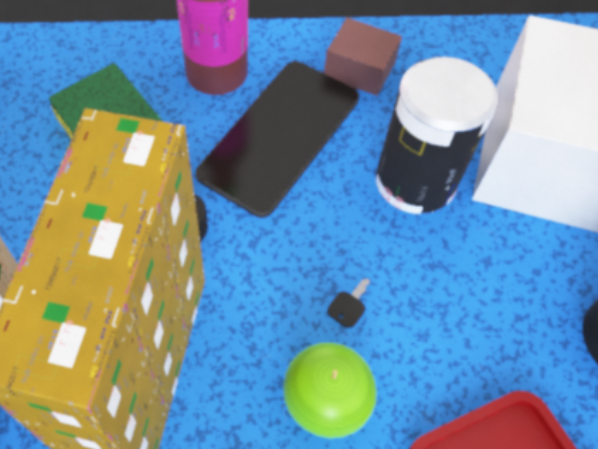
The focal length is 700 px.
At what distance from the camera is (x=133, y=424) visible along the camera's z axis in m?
0.392

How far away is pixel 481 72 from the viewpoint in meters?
0.512

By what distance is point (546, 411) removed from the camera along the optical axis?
51.3cm

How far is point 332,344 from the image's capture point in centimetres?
48.6

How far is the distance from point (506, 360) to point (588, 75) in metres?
0.218

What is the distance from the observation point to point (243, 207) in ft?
1.911

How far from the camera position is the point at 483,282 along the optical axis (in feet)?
1.868

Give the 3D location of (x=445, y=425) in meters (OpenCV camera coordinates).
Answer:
(0.097, 0.136, 0.502)

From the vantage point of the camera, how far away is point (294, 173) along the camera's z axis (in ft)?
1.960

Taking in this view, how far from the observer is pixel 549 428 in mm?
510

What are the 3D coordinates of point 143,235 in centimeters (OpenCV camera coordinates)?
(-7.6, 0.6, 33.9)

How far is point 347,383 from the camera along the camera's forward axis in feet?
1.526

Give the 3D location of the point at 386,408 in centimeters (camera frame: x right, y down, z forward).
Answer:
(6.0, 13.0, 51.6)
